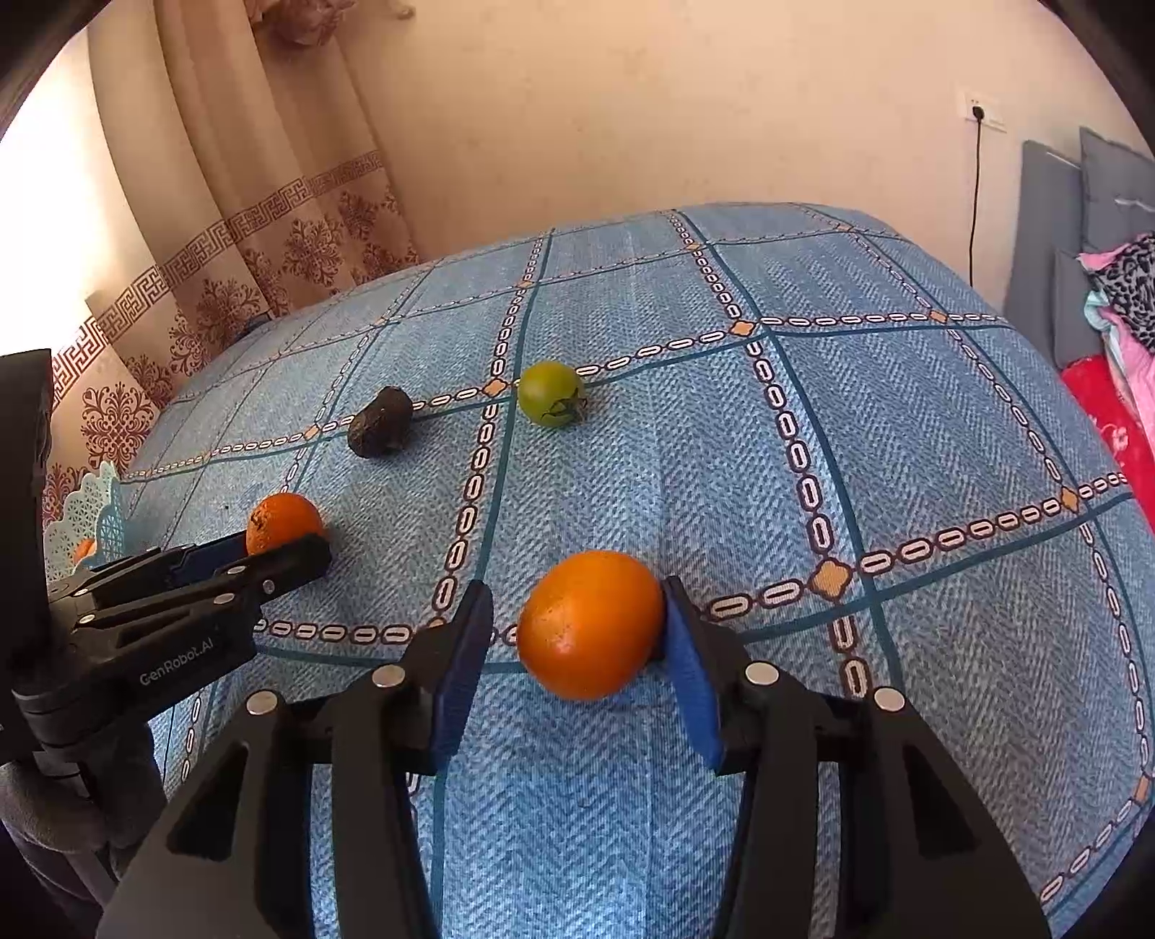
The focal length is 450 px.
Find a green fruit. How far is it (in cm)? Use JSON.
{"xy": [551, 392], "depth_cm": 17.6}
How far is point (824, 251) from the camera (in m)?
0.235
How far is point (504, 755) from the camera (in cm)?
10.5
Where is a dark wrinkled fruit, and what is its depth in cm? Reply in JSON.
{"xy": [379, 432], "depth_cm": 19.1}
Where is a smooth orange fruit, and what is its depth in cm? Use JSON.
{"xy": [591, 617], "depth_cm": 9.9}
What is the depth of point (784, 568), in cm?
12.0
